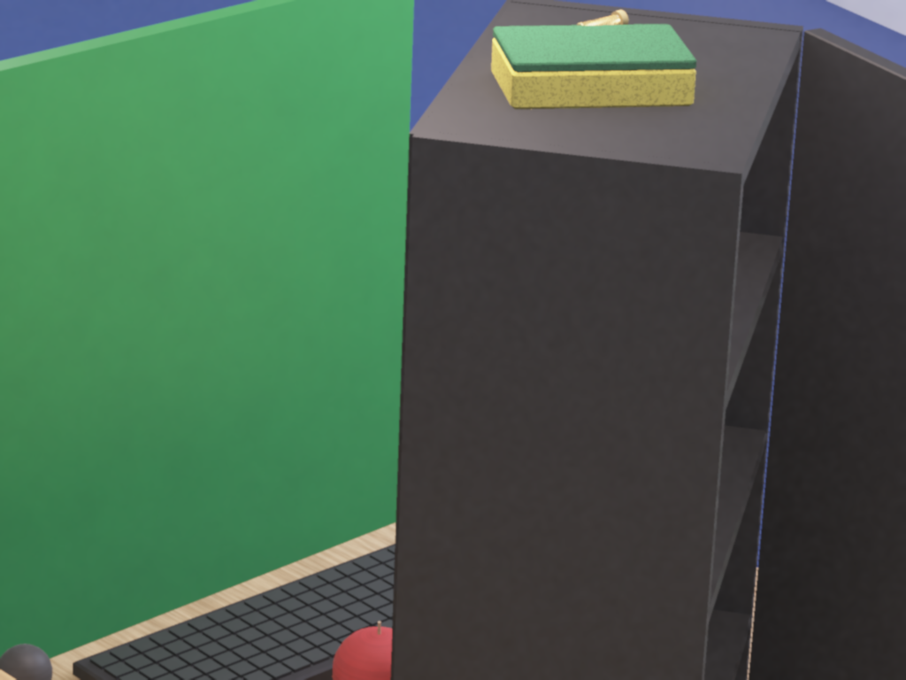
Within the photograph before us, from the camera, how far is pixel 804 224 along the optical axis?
2.097 m

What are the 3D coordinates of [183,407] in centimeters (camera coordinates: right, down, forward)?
(-23.7, 5.9, 274.5)

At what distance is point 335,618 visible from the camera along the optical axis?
249.1cm

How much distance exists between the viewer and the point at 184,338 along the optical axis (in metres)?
2.719

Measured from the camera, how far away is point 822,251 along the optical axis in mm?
2085

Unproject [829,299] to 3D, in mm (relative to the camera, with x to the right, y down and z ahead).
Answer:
(251, -27, 2087)

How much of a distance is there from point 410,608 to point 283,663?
18.97 inches

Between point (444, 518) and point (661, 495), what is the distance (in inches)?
5.43

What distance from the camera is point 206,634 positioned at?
8.068 ft

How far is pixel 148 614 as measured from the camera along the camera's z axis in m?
2.794

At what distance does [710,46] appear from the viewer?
2.020 metres

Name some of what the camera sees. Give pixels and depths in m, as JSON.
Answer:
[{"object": "keyboard", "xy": [262, 630], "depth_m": 2.468}]

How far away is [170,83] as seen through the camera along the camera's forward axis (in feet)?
8.578

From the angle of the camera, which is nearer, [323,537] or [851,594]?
[851,594]

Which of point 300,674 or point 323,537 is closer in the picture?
point 300,674

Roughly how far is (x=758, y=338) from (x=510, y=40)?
1.113 feet

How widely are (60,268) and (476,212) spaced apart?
820 millimetres

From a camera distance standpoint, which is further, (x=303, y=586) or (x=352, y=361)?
(x=352, y=361)
